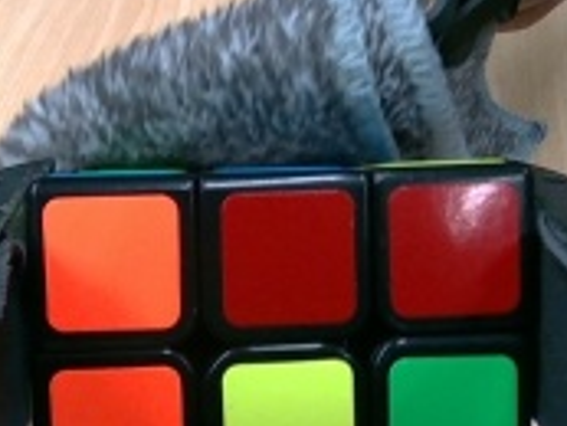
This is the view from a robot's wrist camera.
[INFO] front-most of point [280, 172], point [221, 122]: Point [280, 172]
[INFO] point [417, 106] depth (from camera): 5.0 inches
[INFO] point [221, 122]–point [542, 263] distance: 2.3 inches
[INFO] point [404, 119] camera distance: 5.0 inches
[INFO] further back: point [349, 57] or point [542, 263]: Point [349, 57]
[INFO] depth to point [375, 231]: 3.4 inches
